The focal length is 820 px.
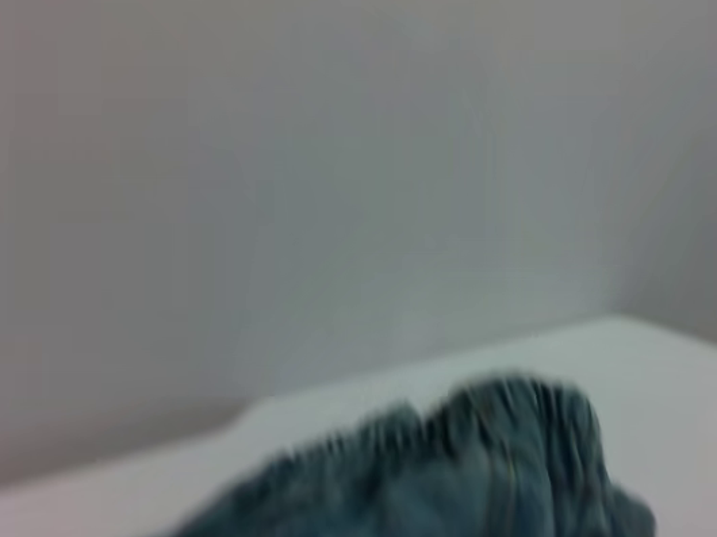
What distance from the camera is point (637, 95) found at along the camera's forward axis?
0.646 meters

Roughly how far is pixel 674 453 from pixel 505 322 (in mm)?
199

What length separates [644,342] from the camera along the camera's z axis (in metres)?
0.630

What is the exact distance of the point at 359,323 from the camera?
53.5 centimetres

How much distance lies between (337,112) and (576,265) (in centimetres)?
29.0

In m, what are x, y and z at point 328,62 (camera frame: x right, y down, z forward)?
(-0.017, -0.111, 0.451)

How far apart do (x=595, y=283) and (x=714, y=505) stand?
0.314m

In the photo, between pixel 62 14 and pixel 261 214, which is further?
pixel 261 214

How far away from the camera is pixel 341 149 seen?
47.6cm

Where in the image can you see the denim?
(470, 505)

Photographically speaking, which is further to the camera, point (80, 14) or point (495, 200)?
point (495, 200)

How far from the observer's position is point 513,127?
0.566 metres

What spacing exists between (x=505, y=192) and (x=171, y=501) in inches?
12.64

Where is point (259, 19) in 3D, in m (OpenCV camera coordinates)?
(-0.049, -0.124, 0.416)

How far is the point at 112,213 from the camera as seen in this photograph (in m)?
0.397

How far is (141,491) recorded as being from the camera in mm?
387

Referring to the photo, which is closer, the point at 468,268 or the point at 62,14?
the point at 62,14

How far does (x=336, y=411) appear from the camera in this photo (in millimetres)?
486
